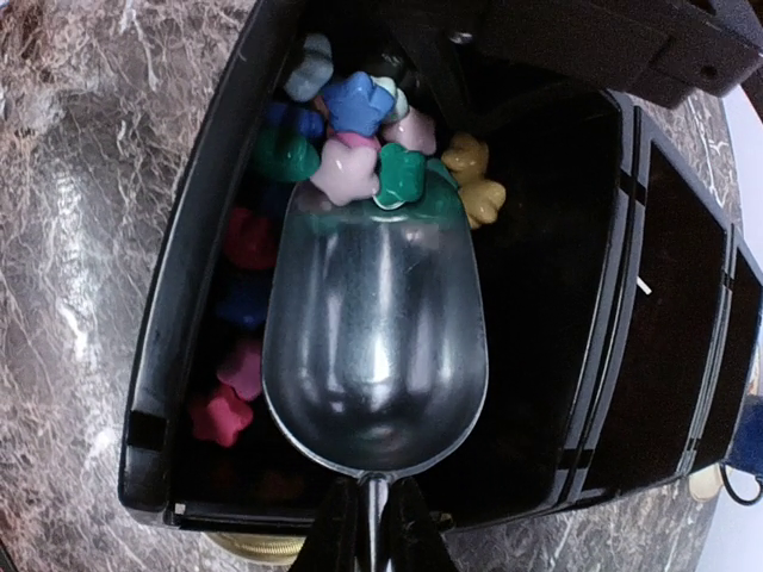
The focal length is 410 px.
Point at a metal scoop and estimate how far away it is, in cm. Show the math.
Location: (374, 356)
Opposite edges: (263, 383), (487, 365)
Apparent size = sqrt((487 - 263)**2 + (383 - 365)**2) = 225 px
True size ~ 5.8 cm
Distance from the camera = focal length * true size / apparent size = 410 * 5.8 / 225 = 10.6 cm
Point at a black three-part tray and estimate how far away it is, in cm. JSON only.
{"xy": [621, 280], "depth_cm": 11.2}
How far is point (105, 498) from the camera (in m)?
0.143
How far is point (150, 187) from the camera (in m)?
0.149
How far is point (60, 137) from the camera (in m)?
0.132
